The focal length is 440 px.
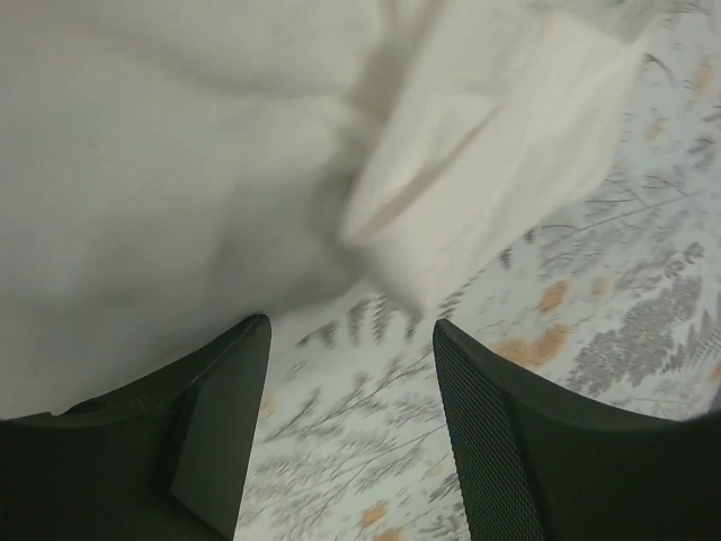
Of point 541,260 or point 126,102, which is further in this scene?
point 541,260

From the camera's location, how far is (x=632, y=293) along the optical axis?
1.011 feet

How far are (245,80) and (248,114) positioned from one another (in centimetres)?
1.0

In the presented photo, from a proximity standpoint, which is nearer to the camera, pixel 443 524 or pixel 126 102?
pixel 126 102

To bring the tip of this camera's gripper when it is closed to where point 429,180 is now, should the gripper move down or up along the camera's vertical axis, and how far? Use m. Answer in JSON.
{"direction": "up", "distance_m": 0.049}

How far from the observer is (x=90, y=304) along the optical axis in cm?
14.3

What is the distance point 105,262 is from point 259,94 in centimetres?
7.2

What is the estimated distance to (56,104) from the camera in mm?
119

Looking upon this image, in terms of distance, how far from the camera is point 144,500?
0.214 feet

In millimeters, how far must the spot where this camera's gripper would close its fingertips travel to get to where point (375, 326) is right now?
59

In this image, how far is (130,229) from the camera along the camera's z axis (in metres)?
0.139

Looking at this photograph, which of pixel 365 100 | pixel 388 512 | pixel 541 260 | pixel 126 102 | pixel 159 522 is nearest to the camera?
pixel 159 522

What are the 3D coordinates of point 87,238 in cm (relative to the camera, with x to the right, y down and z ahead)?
(-8.2, -1.1, 13.5)

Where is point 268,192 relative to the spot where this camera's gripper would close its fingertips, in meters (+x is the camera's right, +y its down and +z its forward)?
(-0.027, -0.046, 0.002)

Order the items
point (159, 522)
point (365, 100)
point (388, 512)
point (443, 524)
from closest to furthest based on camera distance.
point (159, 522) < point (365, 100) < point (388, 512) < point (443, 524)

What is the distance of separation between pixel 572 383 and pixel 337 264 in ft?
0.781

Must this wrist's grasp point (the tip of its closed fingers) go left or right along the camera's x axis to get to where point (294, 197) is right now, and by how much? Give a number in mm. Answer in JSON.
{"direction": "left", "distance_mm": 19}

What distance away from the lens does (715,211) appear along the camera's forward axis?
314mm

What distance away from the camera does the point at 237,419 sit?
11.2 centimetres

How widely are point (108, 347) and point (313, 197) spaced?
89mm

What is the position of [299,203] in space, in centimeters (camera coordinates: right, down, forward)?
(-1.9, -2.5, 15.8)

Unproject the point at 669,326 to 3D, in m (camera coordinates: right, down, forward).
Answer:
(0.263, 0.043, 0.360)

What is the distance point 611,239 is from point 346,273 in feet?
0.601

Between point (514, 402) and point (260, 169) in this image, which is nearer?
point (514, 402)

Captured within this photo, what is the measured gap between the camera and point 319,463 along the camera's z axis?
0.229 meters

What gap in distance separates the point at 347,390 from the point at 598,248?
6.91 inches

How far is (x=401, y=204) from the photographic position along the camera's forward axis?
0.472 ft
